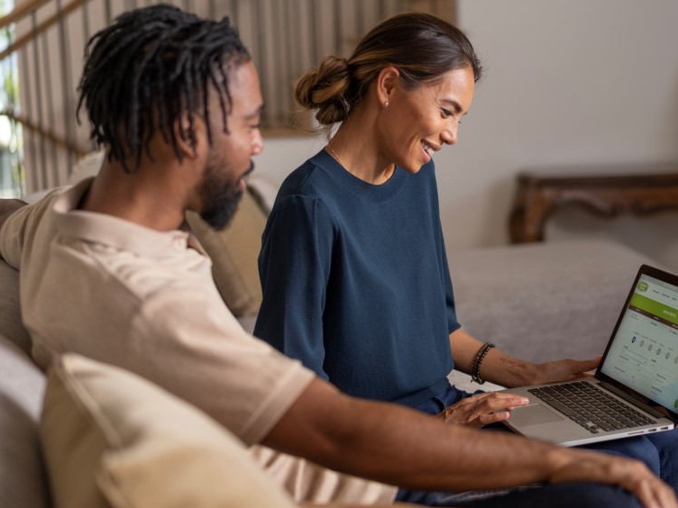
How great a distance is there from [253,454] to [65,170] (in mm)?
4742

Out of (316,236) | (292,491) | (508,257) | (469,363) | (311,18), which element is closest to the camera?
(292,491)

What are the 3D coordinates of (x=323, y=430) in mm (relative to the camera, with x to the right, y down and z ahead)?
(-17, 190, 1097)

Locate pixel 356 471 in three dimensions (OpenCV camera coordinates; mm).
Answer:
(19, 240, 1125)

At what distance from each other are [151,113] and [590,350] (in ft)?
7.50

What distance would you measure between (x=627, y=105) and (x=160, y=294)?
3781mm

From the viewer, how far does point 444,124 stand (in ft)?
5.91

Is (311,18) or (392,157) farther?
(311,18)

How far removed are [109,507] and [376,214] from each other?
982 millimetres

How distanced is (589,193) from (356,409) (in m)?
3.20

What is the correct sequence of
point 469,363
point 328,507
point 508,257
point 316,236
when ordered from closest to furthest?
point 328,507 < point 316,236 < point 469,363 < point 508,257

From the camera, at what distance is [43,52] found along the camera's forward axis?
227 inches

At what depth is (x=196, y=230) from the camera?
10.00 ft

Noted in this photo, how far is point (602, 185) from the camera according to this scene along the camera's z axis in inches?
161

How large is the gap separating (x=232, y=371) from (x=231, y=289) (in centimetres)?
189

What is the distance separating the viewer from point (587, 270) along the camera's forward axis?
11.0ft

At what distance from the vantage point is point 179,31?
1171 mm

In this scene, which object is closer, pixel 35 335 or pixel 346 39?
pixel 35 335

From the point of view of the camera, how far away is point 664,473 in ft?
5.68

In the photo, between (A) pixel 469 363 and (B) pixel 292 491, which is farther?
(A) pixel 469 363

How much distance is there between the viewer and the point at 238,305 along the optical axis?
2.97 metres

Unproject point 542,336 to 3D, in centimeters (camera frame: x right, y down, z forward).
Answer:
(62, 25, 311)

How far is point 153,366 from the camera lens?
1.07 meters
